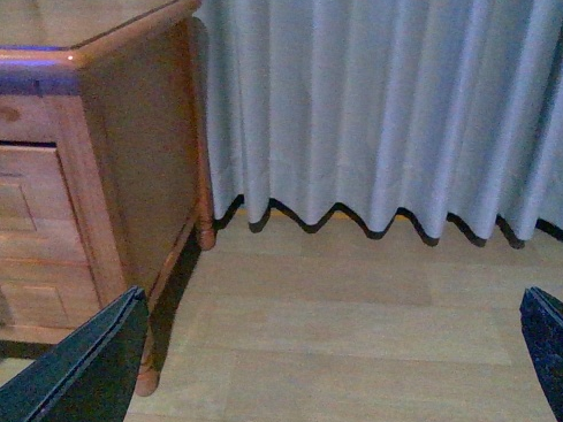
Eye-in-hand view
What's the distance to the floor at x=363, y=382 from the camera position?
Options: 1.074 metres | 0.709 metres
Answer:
0.709 metres
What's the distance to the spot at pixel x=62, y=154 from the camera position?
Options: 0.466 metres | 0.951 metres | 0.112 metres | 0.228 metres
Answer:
0.466 metres
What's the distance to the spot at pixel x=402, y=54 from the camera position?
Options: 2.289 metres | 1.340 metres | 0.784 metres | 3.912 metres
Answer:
0.784 metres
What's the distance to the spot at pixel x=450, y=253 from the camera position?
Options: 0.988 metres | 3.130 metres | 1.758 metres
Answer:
0.988 metres
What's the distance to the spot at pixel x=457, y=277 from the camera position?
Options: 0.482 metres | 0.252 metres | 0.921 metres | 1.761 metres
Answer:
0.921 metres
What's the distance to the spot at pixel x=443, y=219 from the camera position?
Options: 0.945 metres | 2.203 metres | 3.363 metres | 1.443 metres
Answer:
0.945 metres
